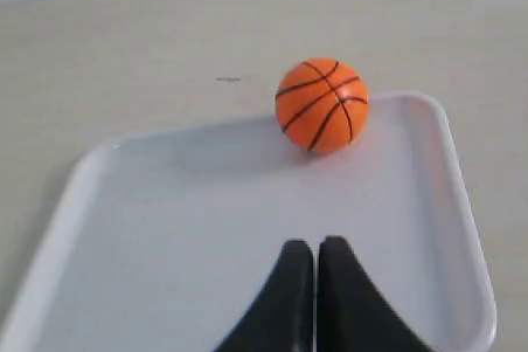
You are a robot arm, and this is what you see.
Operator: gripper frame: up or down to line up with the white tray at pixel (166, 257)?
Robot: down
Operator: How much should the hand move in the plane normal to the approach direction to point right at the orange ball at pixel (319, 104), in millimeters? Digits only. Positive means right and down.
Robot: (6, 39)
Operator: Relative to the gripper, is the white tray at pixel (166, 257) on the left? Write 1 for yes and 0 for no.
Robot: 1
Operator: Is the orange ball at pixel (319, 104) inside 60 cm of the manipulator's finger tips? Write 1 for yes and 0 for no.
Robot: 1
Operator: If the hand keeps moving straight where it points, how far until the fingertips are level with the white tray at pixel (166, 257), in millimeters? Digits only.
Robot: 198
